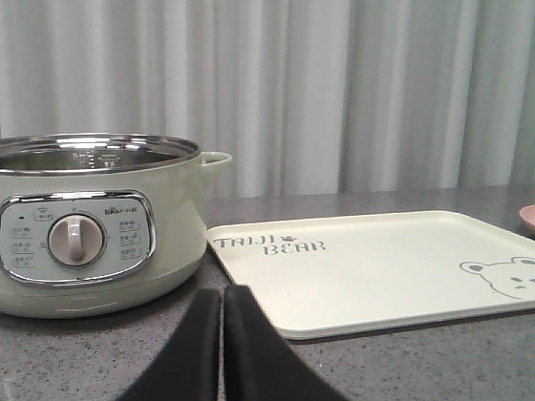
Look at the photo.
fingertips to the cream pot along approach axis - 0.218 metres
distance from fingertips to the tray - 0.383 metres
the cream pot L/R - Left
